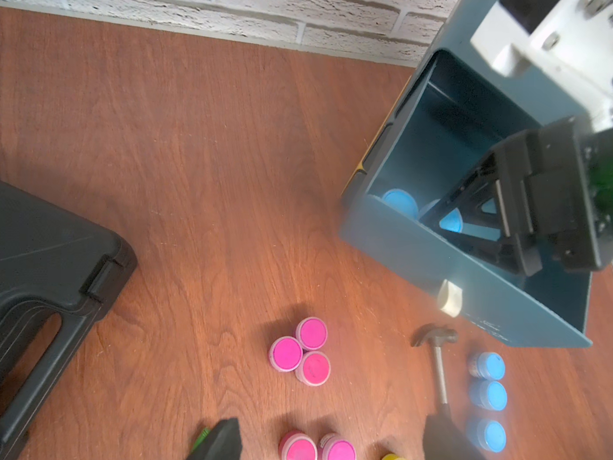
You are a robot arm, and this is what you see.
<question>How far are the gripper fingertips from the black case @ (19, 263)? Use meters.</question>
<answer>0.286 m.</answer>
